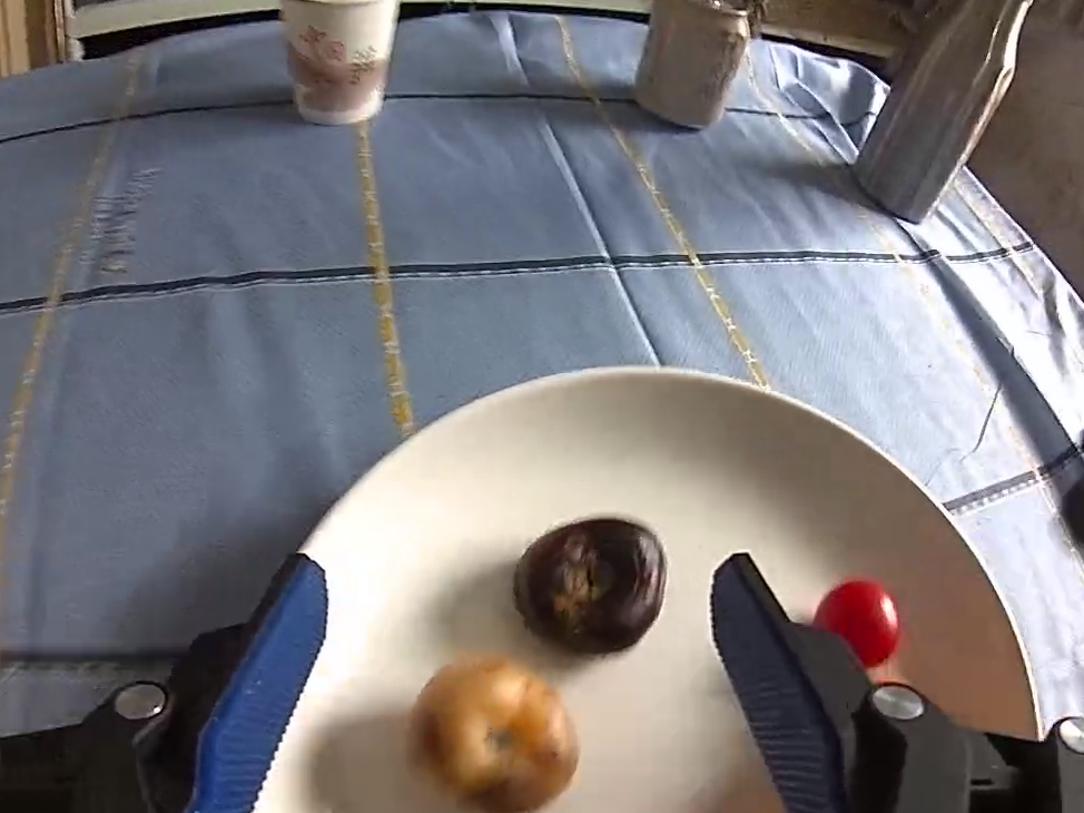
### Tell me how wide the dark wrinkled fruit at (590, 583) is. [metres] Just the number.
0.045

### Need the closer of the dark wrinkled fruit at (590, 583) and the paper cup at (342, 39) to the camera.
dark wrinkled fruit

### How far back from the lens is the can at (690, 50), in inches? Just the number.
15.2

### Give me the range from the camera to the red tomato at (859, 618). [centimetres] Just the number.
19.7

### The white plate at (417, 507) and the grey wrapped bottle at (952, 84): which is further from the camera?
grey wrapped bottle

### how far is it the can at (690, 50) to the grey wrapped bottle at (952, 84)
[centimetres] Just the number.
17.8

